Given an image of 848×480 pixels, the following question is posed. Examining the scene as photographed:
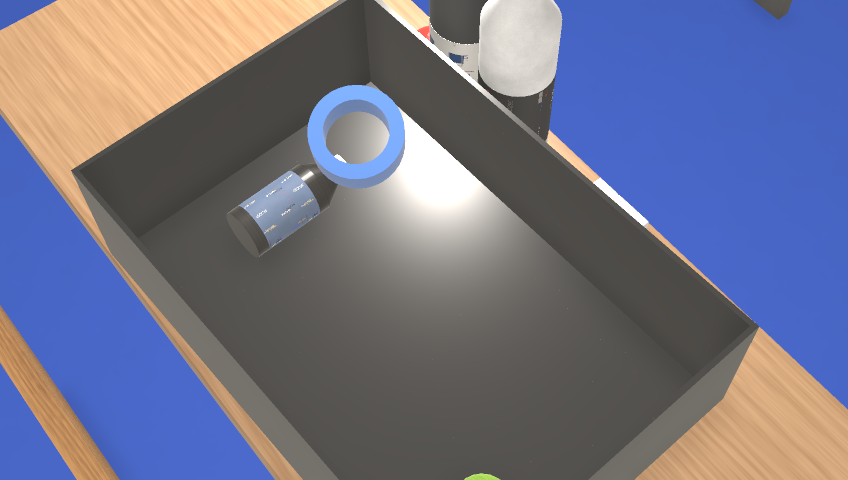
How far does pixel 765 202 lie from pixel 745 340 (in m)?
1.465

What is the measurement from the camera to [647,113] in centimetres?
262.7

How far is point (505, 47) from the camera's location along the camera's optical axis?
3.985 feet

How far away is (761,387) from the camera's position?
125.8 centimetres

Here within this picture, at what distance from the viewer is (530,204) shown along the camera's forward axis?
1331mm

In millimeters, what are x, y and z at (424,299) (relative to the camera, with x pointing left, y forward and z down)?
(-1, 1319, 68)

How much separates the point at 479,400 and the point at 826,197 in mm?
1512

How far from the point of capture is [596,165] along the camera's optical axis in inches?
100.54

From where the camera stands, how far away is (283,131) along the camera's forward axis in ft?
4.685

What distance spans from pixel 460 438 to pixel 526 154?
316 mm

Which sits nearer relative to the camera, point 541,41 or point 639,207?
point 541,41

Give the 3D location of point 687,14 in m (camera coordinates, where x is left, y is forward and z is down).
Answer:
(-0.636, 2.782, -0.544)

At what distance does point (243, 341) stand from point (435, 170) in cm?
31.7

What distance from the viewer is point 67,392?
7.503ft

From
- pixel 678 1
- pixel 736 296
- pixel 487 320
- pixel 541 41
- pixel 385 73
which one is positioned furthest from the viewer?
pixel 678 1

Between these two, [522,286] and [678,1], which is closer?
[522,286]

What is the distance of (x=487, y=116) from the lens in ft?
4.216
